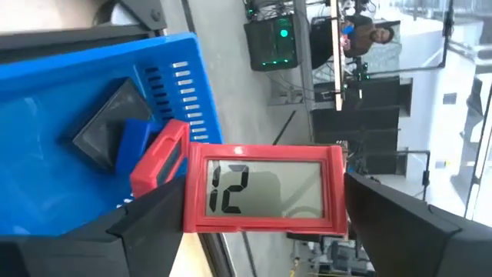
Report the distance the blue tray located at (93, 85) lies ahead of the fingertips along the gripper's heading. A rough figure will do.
3 in.
